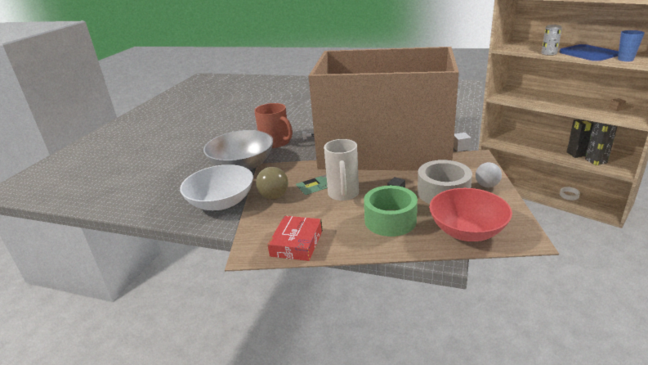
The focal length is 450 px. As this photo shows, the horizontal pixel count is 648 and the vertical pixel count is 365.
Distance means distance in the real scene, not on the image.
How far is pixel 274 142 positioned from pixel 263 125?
0.053 metres

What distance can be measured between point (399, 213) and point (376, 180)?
0.206 meters

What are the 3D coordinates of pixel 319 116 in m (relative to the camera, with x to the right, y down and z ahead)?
(-0.011, -0.142, 0.968)

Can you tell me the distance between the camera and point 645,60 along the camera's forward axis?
6.077 feet

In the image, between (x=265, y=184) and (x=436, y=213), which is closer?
(x=436, y=213)

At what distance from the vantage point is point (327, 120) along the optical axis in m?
0.970

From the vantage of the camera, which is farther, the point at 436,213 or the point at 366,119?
the point at 366,119

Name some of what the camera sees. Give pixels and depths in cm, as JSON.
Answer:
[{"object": "bowl", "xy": [239, 148], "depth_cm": 112.3}, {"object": "ball", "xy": [488, 174], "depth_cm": 88.3}, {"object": "mug", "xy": [341, 168], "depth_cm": 84.7}]

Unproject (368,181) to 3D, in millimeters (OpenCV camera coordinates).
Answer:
(95, -3, 972)

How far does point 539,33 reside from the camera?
2220 millimetres

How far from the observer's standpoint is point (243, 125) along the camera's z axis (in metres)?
1.307

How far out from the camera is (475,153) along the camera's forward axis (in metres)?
1.044

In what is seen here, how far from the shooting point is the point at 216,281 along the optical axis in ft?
6.582

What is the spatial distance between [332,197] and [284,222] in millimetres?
145

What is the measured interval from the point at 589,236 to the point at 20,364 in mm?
2437

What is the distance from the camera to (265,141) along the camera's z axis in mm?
1098

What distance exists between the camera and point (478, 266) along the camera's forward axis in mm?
1955

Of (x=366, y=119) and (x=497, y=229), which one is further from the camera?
(x=366, y=119)
